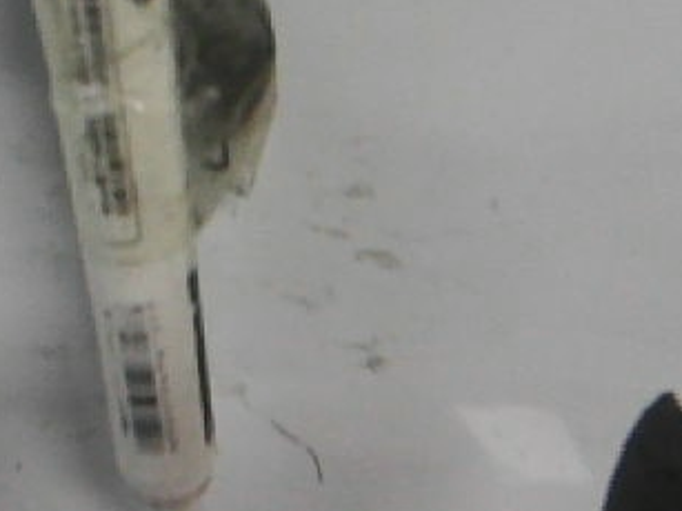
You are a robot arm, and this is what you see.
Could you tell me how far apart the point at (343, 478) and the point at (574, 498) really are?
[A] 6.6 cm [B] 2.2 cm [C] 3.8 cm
C

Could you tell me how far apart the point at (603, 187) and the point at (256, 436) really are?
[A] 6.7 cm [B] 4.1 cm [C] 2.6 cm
A

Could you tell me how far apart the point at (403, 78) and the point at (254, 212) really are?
2.9 cm.

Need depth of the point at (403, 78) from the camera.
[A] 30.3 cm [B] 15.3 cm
B

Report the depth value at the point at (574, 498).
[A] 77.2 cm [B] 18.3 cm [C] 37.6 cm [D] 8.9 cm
B

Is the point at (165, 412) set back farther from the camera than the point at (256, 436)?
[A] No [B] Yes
A

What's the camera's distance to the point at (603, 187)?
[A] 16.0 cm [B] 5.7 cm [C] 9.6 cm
A

